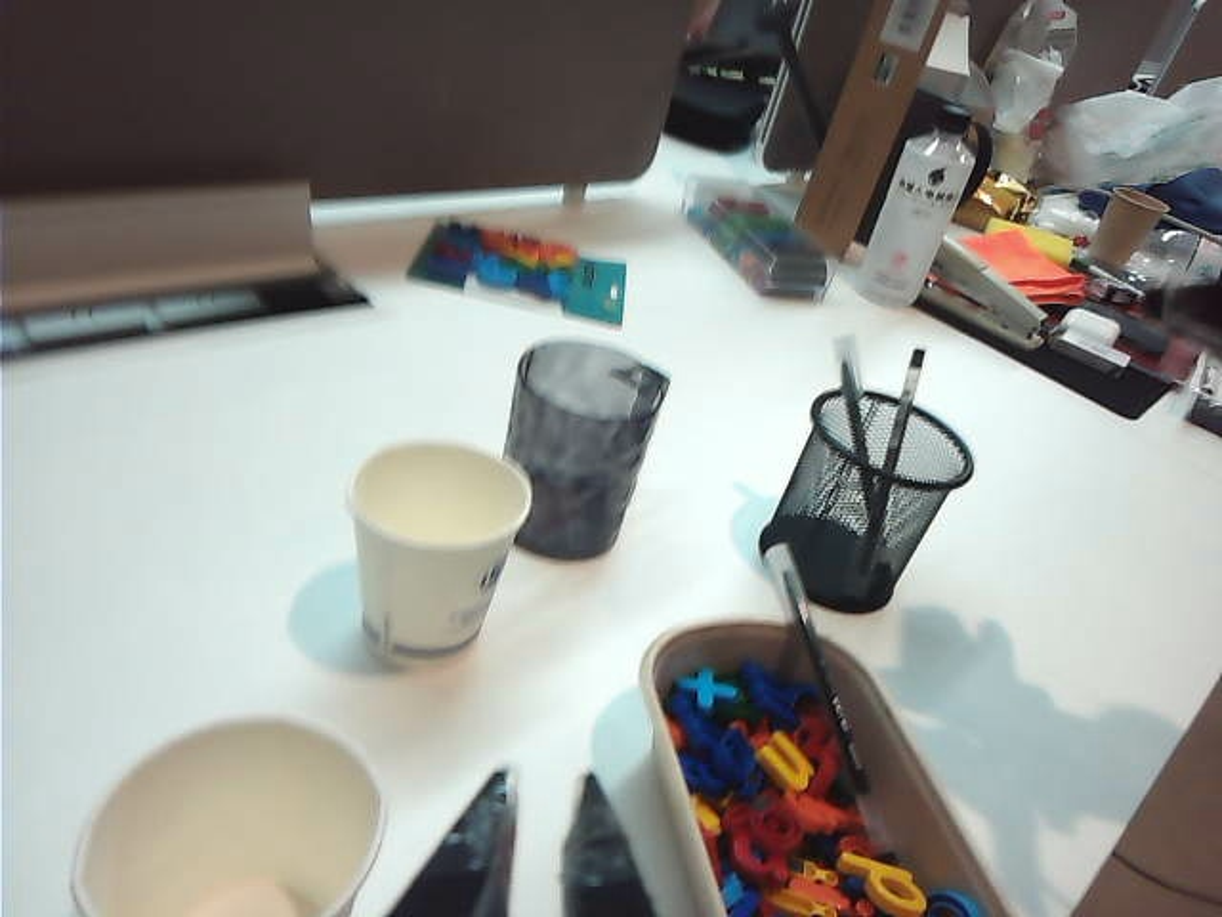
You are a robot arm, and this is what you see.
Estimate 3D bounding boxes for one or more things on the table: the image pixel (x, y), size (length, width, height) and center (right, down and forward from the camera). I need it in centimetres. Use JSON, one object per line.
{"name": "white paper cup", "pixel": [436, 524], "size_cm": [6.9, 6.9, 8.6], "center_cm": [-8.0, 4.7, 38.6]}

